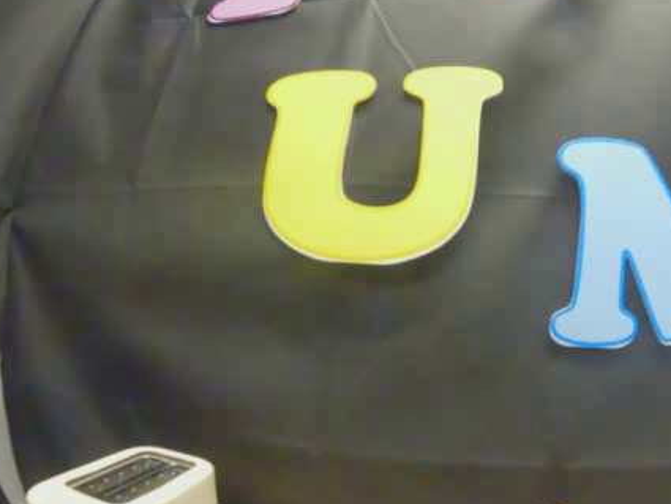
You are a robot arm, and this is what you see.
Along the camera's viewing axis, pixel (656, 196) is 24 inches out.
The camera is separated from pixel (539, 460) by 24 inches.
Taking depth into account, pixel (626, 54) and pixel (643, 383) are 23 inches apart.
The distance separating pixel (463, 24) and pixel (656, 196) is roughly 18 inches.
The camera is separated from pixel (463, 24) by 30 inches.
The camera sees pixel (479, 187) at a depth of 27 inches.
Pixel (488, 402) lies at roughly 25 inches from the camera.
